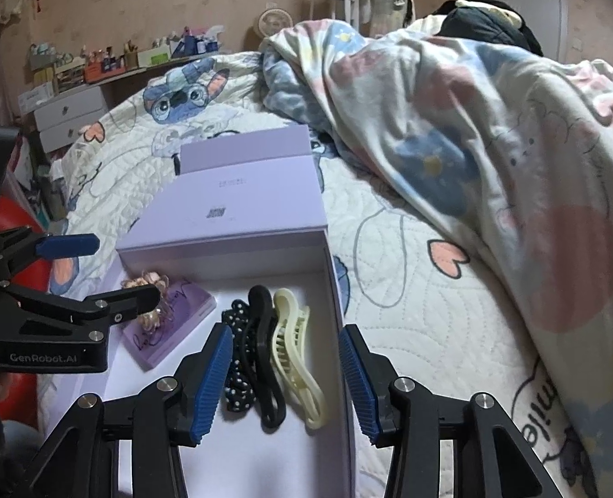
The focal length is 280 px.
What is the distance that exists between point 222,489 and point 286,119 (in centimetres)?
63.5

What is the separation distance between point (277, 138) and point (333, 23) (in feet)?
1.568

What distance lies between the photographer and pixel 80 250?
173mm

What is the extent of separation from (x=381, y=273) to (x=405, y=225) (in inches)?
3.40

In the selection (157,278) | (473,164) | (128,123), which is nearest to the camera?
(157,278)

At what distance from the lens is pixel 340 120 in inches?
18.66

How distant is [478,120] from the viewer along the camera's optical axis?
10.90 inches

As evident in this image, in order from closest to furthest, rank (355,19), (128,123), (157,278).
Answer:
1. (157,278)
2. (128,123)
3. (355,19)

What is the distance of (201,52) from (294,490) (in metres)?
1.658

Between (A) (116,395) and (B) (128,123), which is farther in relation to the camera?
(B) (128,123)

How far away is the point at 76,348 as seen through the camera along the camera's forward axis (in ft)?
0.271

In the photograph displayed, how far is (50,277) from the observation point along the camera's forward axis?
263 millimetres

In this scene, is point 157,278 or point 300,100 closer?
point 157,278

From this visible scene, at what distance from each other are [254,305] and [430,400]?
173mm

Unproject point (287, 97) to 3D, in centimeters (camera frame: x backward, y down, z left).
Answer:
(-57.2, -34.4, 3.8)

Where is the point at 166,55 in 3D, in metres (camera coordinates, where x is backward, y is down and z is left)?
(-1.115, -1.062, 0.731)

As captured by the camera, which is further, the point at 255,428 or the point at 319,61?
the point at 319,61

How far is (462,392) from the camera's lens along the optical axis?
0.609 ft

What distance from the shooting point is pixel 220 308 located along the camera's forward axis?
25.7 centimetres

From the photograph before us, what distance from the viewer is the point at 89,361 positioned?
0.087m

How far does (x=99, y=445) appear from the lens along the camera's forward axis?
45 millimetres

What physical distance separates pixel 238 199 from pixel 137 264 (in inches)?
5.27

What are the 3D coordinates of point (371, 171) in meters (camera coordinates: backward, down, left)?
(-0.428, -0.123, -0.104)
